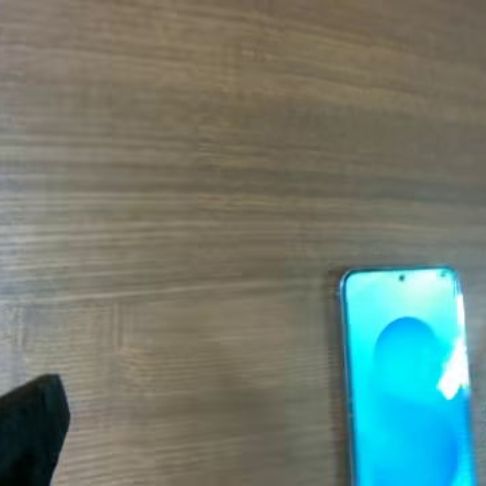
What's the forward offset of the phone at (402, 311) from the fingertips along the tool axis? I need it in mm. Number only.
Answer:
119
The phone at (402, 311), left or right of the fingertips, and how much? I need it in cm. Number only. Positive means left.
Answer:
-6.1
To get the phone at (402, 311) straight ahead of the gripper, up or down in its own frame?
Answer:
down
